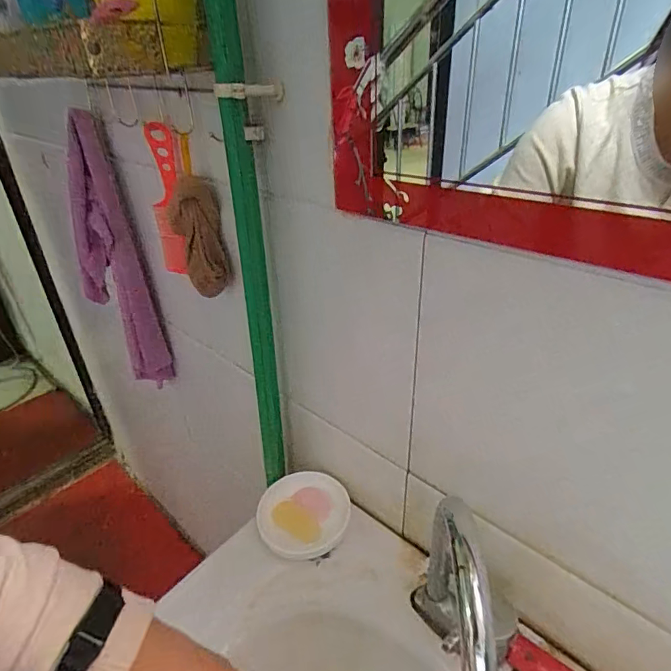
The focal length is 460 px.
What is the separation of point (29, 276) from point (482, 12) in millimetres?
2172

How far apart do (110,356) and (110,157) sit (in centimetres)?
114.0

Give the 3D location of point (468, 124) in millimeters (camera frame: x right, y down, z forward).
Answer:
(548, -870, 1899)

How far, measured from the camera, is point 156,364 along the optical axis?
36.12 inches

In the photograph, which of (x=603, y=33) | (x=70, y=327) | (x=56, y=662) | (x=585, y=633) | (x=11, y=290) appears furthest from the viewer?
(x=11, y=290)

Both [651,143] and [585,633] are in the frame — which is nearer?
[585,633]

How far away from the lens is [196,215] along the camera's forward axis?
631 millimetres

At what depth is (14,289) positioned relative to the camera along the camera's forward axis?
85.20 inches

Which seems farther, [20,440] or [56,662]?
[20,440]

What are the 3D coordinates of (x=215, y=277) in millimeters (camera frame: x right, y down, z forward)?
(-162, -78, 624)

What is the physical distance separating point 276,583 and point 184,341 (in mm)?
492

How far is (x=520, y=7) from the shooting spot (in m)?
1.45

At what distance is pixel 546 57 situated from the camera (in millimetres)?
1587

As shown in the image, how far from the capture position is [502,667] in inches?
18.76

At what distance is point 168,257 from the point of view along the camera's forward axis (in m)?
0.69

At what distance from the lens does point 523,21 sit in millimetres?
1479

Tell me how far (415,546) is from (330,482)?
14.6 centimetres

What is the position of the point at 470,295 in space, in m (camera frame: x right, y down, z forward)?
(0.129, -0.038, 0.440)

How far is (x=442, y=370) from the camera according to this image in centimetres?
51.3

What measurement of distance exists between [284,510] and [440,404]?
0.28 metres

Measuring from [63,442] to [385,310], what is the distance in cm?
230.9

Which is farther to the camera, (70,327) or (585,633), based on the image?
(70,327)

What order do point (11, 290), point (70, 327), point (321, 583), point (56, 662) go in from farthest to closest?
point (11, 290) → point (70, 327) → point (321, 583) → point (56, 662)
